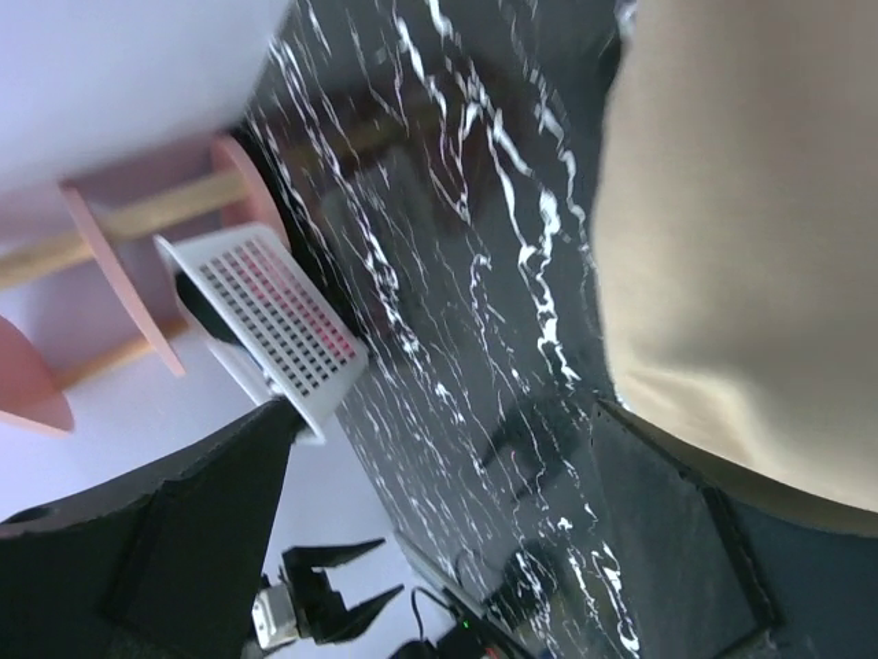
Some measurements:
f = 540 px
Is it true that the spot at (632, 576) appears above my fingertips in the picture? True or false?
False.
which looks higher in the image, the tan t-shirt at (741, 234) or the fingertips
The tan t-shirt at (741, 234).
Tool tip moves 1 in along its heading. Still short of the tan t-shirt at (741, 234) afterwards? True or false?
True.
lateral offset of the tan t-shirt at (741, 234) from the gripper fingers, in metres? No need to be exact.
0.10 m to the right.
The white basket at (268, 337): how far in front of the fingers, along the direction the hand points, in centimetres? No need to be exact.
26 cm.
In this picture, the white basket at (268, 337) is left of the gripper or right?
Left.
